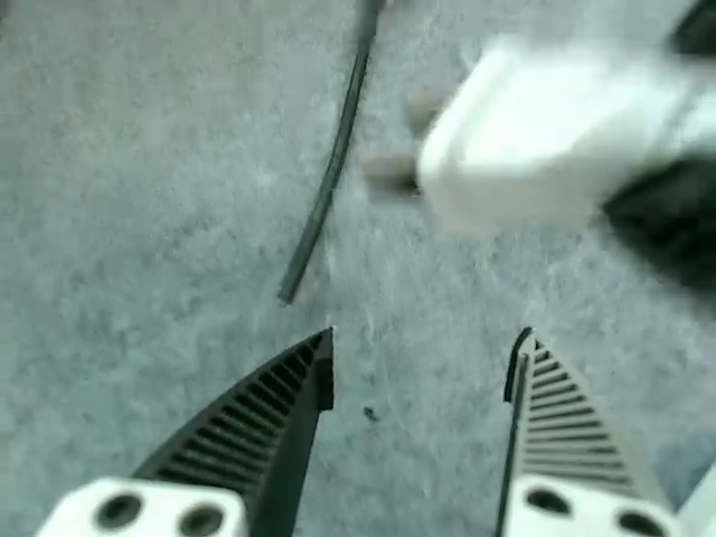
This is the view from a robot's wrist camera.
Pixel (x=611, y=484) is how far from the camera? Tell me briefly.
I'd say 7.9 centimeters.
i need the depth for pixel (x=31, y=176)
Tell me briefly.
It's 20.7 centimeters away.
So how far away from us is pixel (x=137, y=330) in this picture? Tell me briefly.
Roughly 18.1 centimeters from the viewpoint.
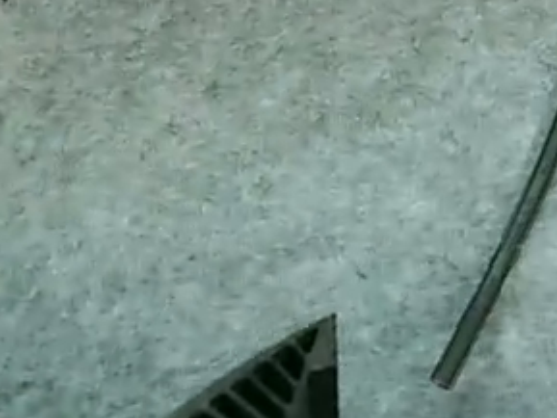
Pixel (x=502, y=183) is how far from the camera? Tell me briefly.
I'd say 22.1 centimeters.
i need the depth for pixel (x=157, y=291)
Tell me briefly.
It's 24.1 centimeters away.
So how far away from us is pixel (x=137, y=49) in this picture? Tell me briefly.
Roughly 26.4 centimeters from the viewpoint.
